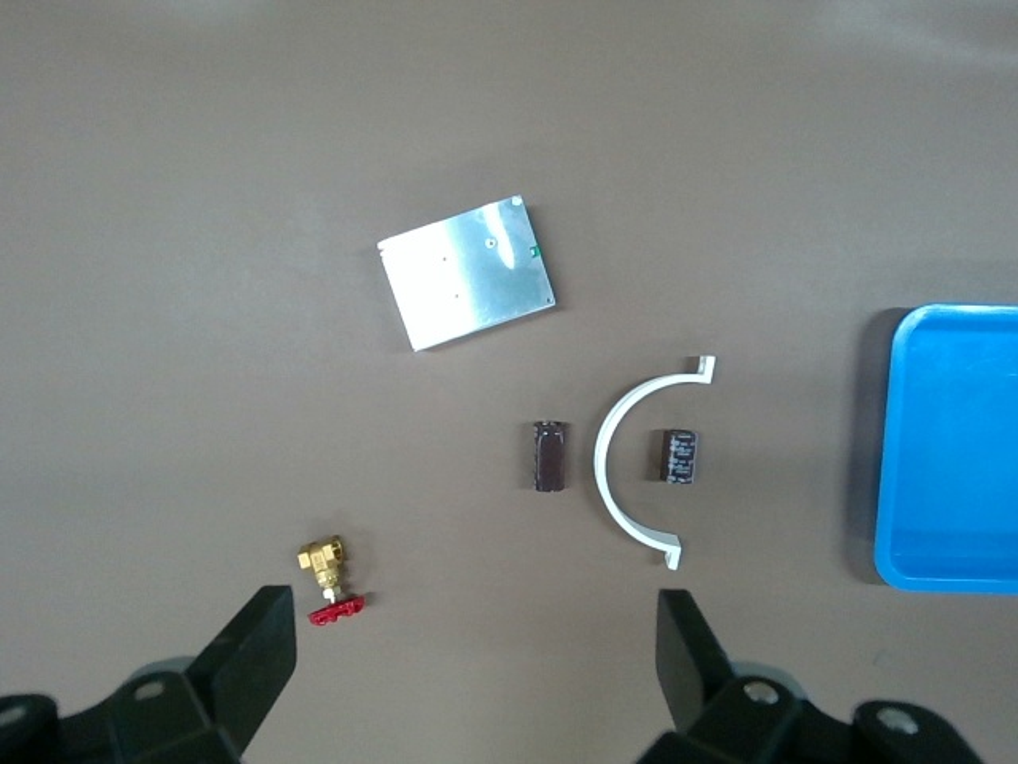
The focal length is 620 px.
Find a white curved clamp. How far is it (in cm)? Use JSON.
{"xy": [656, 540], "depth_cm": 56.4}
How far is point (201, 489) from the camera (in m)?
0.585
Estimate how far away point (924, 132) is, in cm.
55.2
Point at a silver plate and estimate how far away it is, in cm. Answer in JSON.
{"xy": [468, 274], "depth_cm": 52.8}
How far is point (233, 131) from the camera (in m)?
0.552
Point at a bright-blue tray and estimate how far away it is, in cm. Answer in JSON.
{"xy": [948, 473], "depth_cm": 58.1}
